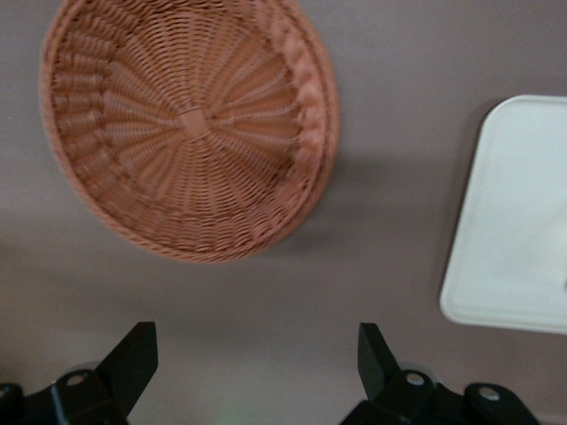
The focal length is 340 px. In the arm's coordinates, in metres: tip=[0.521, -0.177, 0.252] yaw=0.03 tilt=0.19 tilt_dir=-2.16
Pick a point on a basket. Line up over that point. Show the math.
Basket: at (191, 124)
Going straight down, the gripper lands at: (293, 209)
Offset right in the image ≈ -0.113 m
Offset up in the image ≈ 0.081 m
Image right, in the arm's axes = (cos(yaw), sin(yaw)) = (cos(0.03), sin(0.03)) = (1.000, 0.030)
Image up, in the arm's axes = (-sin(yaw), cos(yaw)) = (-0.030, 1.000)
Move = offset right × image right + offset up × image up = -0.113 × (1.000, 0.030) + 0.081 × (-0.030, 1.000) = (-0.115, 0.078) m
Goal = tip + move = (0.521, -0.177) + (-0.115, 0.078) = (0.406, -0.099) m
Length of the move = √((-0.115)² + 0.078²) = 0.139 m
Lined up to begin with (within 0.02 m)? 0.139 ≥ 0.02, so no
